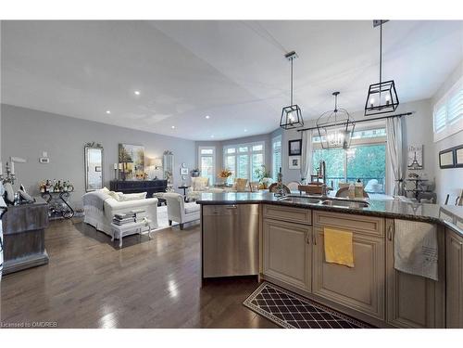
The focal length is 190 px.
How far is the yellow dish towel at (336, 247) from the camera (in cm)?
166.6
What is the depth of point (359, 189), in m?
2.20
